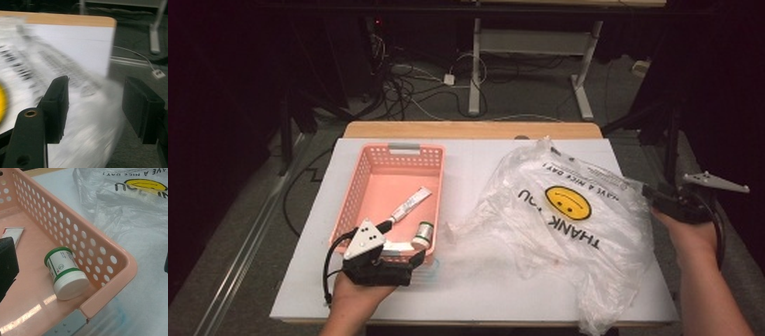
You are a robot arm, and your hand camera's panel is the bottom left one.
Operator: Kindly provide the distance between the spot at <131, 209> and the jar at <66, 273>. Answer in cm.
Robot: 23.8 cm
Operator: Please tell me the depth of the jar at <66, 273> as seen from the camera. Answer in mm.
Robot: 166 mm
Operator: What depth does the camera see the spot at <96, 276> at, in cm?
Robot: 18.4 cm
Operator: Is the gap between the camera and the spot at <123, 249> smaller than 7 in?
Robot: yes
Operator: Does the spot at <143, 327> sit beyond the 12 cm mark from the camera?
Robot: yes
